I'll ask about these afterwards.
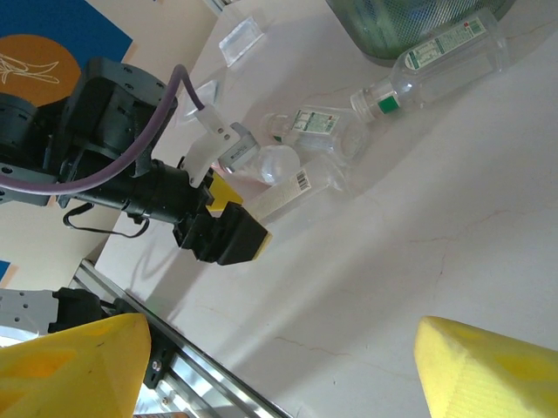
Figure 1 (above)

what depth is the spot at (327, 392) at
around 347 mm
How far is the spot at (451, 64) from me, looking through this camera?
around 356 mm
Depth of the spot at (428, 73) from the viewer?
around 364 mm
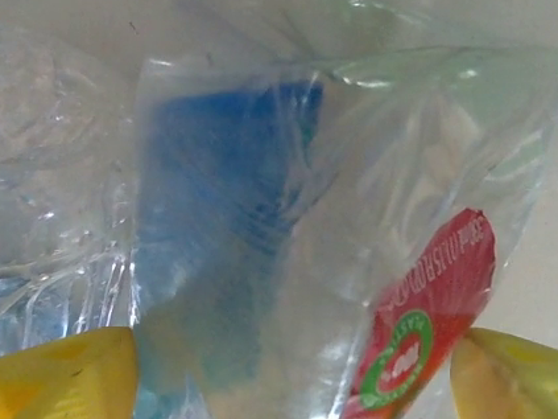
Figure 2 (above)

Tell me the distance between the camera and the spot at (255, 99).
around 82 mm
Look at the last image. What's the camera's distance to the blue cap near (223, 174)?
around 85 mm
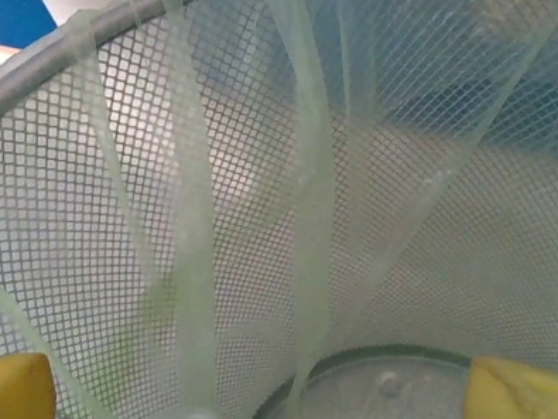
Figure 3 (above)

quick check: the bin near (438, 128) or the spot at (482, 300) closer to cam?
the bin near (438, 128)
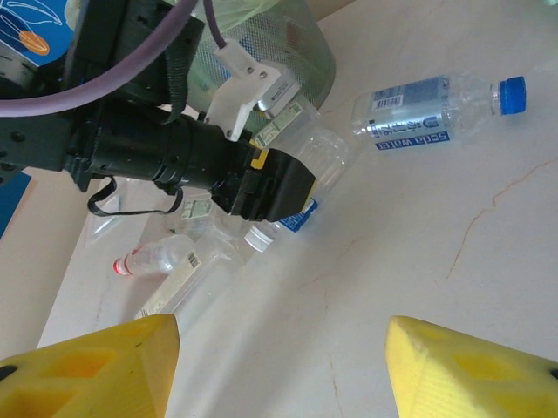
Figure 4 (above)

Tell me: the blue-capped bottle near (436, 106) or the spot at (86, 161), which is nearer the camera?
the spot at (86, 161)
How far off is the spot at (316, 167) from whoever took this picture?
around 454 mm
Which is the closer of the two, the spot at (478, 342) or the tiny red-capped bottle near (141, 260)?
the spot at (478, 342)
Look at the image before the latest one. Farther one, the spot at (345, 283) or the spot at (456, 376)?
the spot at (456, 376)
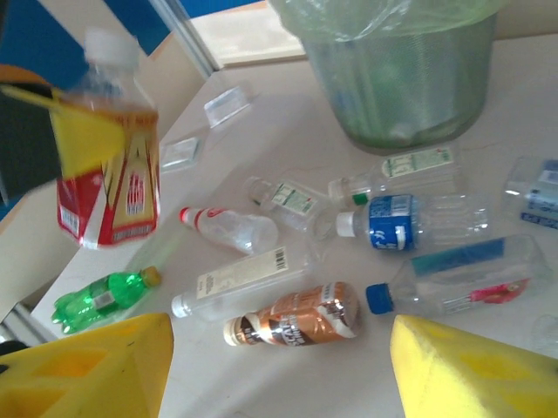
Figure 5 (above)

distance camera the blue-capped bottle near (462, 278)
around 321 mm
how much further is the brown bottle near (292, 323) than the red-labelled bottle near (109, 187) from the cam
around 147 mm
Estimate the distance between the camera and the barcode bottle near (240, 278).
around 414 mm
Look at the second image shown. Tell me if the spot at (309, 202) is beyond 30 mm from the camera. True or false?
true
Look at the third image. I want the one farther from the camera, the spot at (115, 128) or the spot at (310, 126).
the spot at (310, 126)
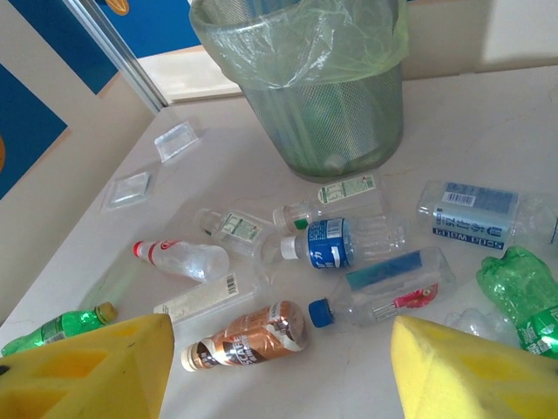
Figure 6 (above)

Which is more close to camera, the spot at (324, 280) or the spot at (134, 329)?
the spot at (134, 329)
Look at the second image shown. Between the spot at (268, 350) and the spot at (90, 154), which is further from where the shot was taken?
the spot at (90, 154)
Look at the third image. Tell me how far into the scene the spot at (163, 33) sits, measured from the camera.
around 164 mm
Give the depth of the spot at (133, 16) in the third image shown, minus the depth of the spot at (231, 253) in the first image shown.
-178 mm
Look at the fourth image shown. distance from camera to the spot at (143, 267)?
around 511 mm
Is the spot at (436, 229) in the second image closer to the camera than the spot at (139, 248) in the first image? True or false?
true
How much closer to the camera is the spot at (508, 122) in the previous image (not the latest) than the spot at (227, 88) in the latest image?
418 mm
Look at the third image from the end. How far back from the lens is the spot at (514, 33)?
around 374 mm
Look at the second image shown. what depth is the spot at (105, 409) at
around 83 mm
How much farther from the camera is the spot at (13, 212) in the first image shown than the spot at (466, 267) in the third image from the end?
357 mm
